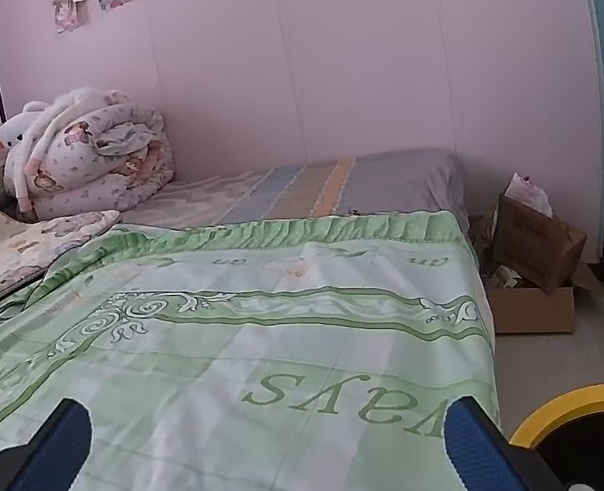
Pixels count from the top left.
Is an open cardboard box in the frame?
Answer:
yes
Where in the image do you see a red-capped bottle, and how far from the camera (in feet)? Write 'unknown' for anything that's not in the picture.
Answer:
unknown
